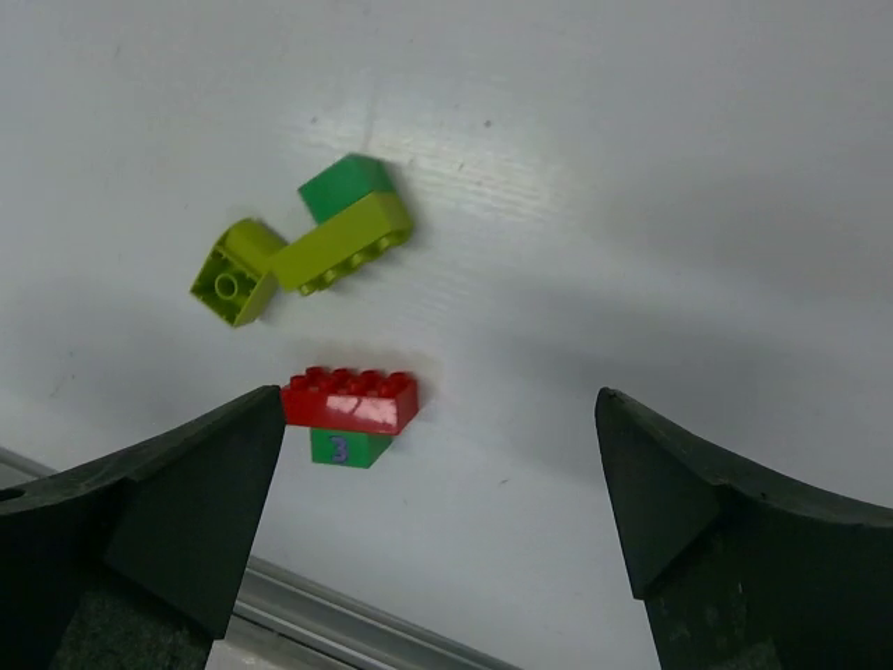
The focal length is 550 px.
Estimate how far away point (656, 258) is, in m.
0.247
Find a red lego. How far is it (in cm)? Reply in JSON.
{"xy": [367, 401], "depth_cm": 26.2}
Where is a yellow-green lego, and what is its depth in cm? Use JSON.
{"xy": [233, 282], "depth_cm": 29.1}
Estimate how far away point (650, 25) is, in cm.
22.8
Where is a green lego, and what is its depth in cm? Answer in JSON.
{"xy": [336, 447], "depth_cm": 27.3}
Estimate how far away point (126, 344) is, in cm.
33.0
